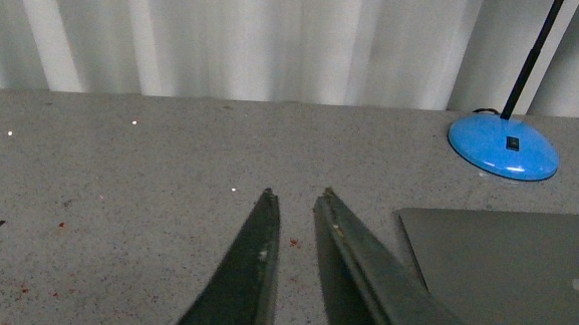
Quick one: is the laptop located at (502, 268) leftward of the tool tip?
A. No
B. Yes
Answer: A.
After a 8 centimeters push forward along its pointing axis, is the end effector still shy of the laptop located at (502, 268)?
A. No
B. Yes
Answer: B.
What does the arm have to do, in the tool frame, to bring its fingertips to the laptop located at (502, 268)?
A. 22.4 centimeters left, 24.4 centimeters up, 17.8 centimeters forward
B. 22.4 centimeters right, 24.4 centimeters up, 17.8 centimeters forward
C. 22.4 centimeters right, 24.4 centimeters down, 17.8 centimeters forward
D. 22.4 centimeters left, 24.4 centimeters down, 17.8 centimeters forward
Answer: C.
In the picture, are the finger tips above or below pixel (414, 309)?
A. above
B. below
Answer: A.
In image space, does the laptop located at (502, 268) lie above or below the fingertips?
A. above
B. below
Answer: B.
